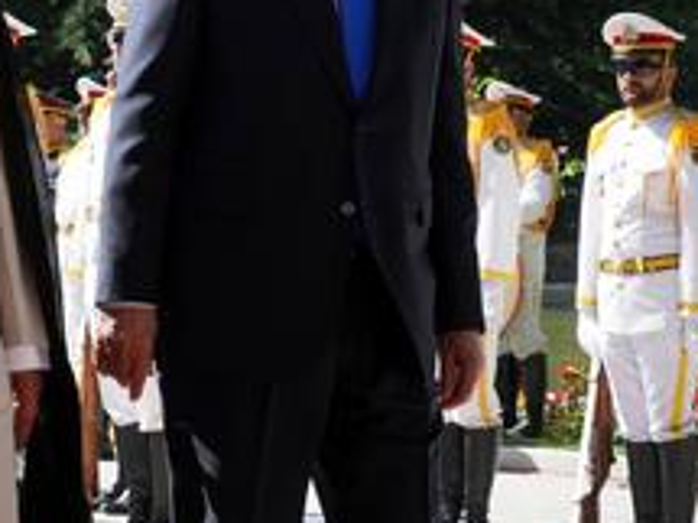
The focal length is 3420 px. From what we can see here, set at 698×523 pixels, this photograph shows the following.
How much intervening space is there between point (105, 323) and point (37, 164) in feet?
1.28

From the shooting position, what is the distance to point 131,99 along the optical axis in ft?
20.3

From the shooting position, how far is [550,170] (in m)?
19.0

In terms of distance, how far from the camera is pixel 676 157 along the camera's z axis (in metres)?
12.6

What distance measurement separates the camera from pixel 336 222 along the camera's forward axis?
615 centimetres

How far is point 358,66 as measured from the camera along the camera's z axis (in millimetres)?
6281

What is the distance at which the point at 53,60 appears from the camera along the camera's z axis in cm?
3184

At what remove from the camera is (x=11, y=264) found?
581cm

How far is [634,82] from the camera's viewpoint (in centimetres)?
1262

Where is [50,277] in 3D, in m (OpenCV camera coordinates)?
(-0.51, 0.03, 5.84)

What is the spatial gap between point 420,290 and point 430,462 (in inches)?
12.3

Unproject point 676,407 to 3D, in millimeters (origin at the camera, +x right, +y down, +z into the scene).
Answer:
(1203, 539, 12742)

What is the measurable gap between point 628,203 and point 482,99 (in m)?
1.91

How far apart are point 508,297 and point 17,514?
8098 mm

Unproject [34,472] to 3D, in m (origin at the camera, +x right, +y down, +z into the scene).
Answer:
(-0.55, 0.37, 5.93)

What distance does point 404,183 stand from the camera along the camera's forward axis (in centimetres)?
621

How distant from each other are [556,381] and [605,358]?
1124cm
